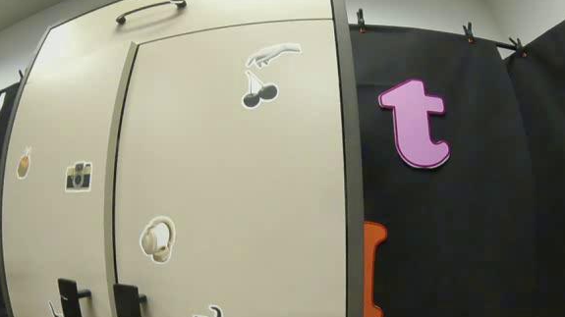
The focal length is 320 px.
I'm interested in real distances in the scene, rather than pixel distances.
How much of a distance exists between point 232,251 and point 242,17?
1.041ft

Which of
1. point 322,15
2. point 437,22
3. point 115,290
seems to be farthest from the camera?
point 437,22

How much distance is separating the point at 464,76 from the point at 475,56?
0.126 meters

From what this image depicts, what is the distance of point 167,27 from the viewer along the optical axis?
0.375 m

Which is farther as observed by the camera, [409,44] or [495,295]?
[409,44]

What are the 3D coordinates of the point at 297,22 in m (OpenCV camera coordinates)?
(0.015, -0.190, 0.348)

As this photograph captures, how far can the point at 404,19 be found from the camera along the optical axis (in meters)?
1.258

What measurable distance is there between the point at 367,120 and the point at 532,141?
49.3 cm

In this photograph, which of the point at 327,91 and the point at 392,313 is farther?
the point at 392,313

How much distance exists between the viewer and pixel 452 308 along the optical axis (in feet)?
1.872

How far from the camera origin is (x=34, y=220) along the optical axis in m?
0.314

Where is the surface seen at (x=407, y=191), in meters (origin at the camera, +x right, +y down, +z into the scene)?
(0.287, 0.080, 0.675)

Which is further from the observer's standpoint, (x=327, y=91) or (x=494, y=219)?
(x=494, y=219)

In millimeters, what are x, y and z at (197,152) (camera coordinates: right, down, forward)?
(-85, -9, 309)

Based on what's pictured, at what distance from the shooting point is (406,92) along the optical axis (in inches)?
29.62

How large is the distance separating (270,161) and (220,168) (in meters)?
0.050

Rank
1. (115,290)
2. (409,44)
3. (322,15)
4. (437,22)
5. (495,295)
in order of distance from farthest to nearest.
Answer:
(437,22), (409,44), (495,295), (322,15), (115,290)

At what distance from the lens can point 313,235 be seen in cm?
27.6

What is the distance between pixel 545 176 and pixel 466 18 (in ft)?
3.702

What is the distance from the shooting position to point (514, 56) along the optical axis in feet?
2.622

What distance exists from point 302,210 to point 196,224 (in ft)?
0.342

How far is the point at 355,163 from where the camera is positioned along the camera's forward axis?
0.292 metres

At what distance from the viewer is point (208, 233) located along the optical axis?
0.285m
